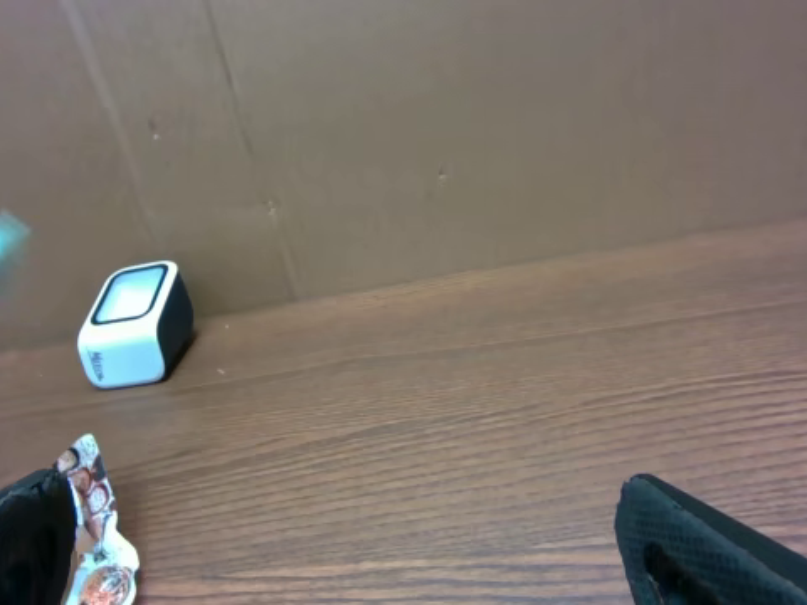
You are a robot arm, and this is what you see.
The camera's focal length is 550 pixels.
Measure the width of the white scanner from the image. It measures about 4.6 inches.
